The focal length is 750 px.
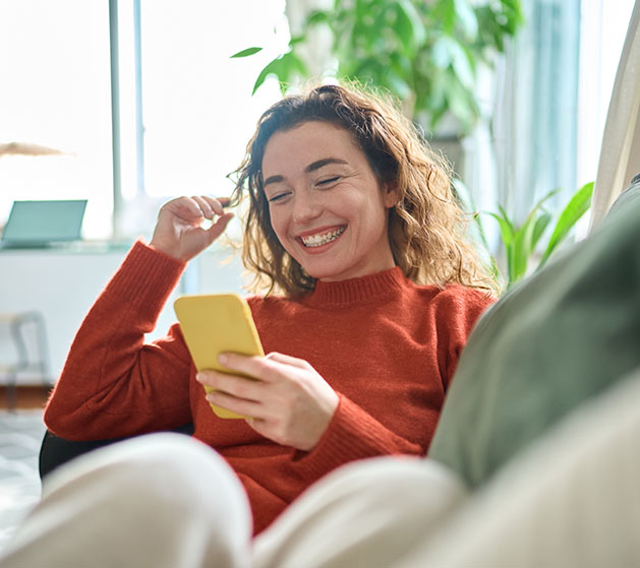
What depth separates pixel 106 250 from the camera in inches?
166

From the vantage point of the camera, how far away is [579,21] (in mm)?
2777

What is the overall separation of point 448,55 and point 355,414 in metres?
1.88

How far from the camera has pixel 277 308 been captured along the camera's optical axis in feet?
4.44

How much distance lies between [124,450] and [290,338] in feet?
2.27

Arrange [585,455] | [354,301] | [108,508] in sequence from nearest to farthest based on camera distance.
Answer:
[585,455], [108,508], [354,301]

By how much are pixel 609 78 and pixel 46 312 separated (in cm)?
327

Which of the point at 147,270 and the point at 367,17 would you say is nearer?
the point at 147,270

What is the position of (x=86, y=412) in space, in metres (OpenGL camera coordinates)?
(-0.39, -0.21, -1.25)

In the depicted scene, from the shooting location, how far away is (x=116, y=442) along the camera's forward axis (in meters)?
1.22

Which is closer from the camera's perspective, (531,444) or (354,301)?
(531,444)

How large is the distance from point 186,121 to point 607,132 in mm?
3697

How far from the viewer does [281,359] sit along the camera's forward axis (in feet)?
3.07

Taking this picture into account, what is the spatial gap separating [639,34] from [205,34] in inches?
149

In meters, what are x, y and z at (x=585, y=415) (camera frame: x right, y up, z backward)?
(0.16, -0.08, -0.45)

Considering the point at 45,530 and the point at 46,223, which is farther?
the point at 46,223

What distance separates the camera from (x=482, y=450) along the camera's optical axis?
63 cm

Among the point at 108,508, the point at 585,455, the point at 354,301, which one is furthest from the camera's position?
the point at 354,301

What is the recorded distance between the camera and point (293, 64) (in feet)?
8.13

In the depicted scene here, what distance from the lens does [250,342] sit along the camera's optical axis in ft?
3.04

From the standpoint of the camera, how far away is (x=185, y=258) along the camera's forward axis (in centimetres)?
138

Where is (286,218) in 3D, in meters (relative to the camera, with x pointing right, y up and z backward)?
(-0.06, 0.11, -1.30)

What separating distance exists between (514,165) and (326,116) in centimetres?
180
